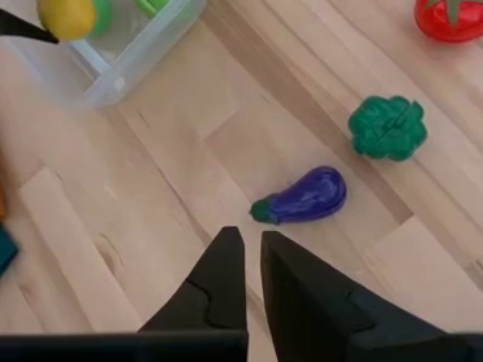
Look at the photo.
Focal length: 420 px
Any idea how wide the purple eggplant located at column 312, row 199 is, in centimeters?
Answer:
2.8 cm
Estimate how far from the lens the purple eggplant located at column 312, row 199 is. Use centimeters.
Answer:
30.7 cm
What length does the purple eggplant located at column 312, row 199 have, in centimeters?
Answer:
6.3 cm
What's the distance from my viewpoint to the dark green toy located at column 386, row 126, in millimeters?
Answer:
275 mm
